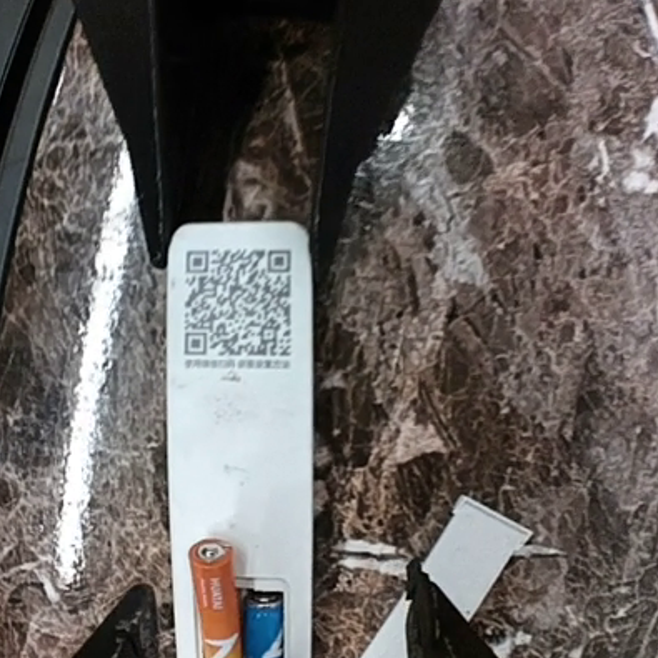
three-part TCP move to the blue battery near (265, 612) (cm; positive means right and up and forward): -0.4, -3.4, 2.4
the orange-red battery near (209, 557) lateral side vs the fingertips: left
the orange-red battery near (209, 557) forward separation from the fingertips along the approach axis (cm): 2.6
